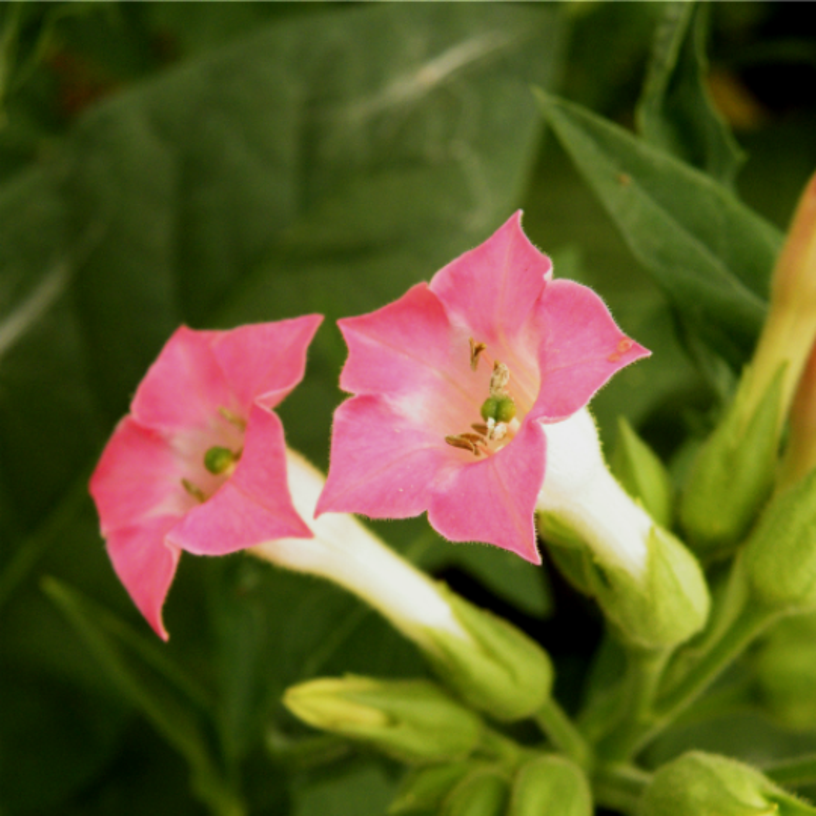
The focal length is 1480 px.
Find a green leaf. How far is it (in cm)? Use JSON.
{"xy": [677, 228], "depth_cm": 16.3}
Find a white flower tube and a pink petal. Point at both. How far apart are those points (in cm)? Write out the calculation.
White flower tube: at (414, 605), depth ≈ 16.1 cm
Pink petal: at (247, 499), depth ≈ 13.6 cm
Difference in the image plane ≈ 2.0 cm
Depth difference = 16.1 - 13.6 = 2.5 cm
Distance = sqrt(difference in the image plane^2 + depth difference^2) = sqrt(2.0^2 + 2.5^2) = 3.2 cm
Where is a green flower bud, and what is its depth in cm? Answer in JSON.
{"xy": [389, 717], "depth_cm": 16.1}
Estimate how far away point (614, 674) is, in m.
0.194
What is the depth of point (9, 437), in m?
0.216
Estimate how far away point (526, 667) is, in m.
0.164
